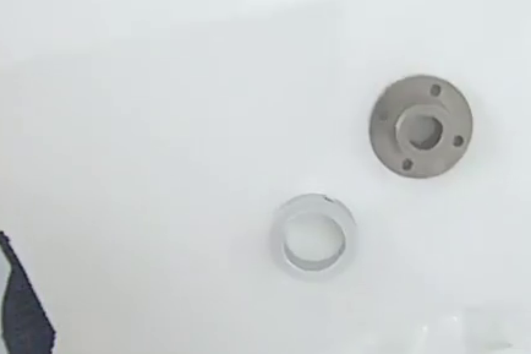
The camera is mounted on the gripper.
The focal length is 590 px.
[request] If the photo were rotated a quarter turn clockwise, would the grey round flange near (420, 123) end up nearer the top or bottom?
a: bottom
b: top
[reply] a
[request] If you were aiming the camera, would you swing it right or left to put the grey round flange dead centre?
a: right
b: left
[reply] a
